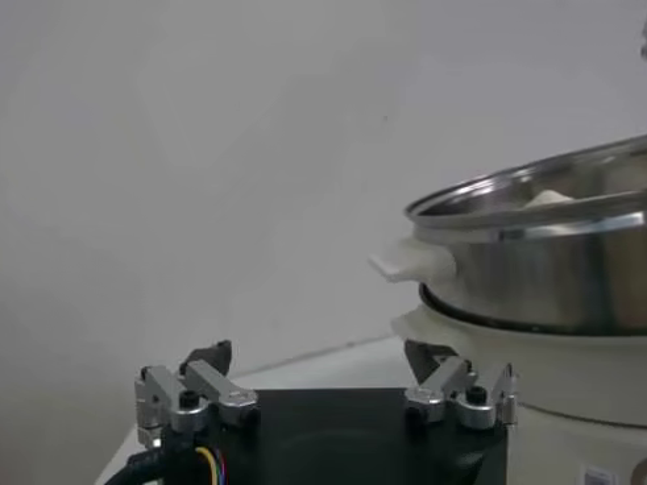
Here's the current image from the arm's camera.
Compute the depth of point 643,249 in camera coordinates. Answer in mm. around 214 mm
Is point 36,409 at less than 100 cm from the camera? yep
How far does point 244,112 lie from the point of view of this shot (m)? around 0.624 m
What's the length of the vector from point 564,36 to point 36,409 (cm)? around 99.8 cm
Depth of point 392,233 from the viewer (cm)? around 66.7 cm
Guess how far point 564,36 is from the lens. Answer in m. around 0.634 m
